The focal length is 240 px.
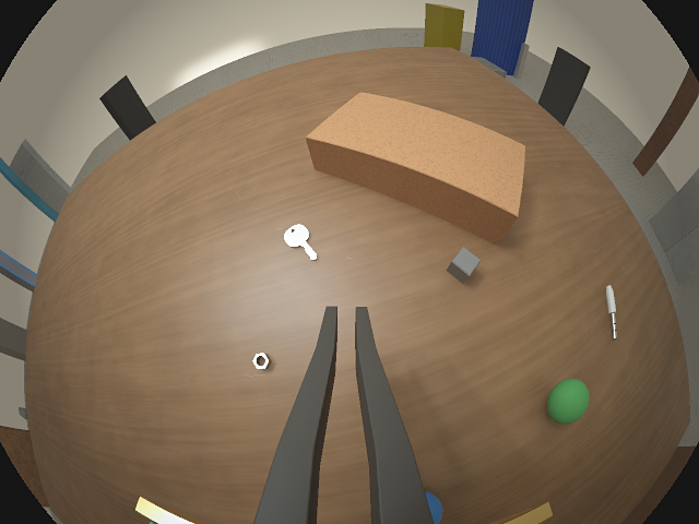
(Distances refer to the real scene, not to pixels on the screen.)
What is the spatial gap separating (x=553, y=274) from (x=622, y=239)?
18.7cm

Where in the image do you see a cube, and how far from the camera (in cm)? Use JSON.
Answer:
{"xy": [463, 265], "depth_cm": 18.4}

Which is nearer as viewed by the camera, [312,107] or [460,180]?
[460,180]

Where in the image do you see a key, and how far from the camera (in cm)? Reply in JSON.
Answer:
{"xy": [299, 239], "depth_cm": 22.8}

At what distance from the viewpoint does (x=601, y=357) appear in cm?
14.1

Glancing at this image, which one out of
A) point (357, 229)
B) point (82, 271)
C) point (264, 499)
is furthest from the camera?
point (82, 271)

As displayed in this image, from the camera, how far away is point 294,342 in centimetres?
19.0

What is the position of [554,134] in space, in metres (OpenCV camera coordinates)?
(0.366, -0.228, 0.285)

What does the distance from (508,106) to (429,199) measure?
13.37 inches

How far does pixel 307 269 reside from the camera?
21.8 cm

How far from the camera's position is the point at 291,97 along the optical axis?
14.69 inches

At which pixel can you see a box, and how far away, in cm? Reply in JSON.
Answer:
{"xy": [424, 161], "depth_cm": 19.7}

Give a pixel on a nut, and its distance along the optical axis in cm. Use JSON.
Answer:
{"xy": [258, 361], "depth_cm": 18.2}

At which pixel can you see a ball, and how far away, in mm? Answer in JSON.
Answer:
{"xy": [568, 401], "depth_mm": 110}

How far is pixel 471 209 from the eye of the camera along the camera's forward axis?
0.192 metres

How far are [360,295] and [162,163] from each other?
17.78 inches

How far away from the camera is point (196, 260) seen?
0.774 ft

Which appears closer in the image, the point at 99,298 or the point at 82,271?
the point at 99,298

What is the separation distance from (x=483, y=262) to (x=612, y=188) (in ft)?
1.148

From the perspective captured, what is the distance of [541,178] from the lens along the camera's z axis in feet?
0.794

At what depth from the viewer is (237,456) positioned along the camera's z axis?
5.80 inches

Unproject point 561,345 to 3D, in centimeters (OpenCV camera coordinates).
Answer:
(19.9, 7.8, 15.8)

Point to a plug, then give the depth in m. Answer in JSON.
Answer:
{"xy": [612, 310], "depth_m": 0.151}
